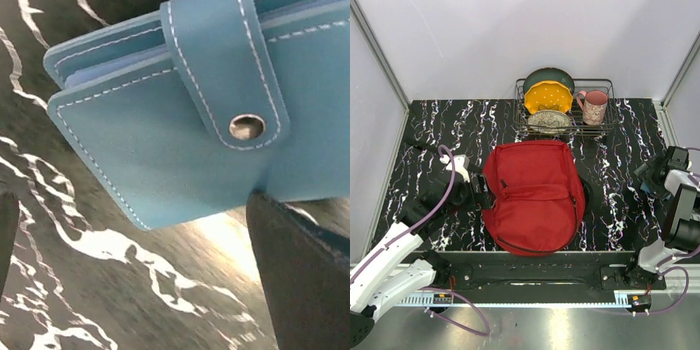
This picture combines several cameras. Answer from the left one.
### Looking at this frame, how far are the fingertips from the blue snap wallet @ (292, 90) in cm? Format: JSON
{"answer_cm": 6.5}

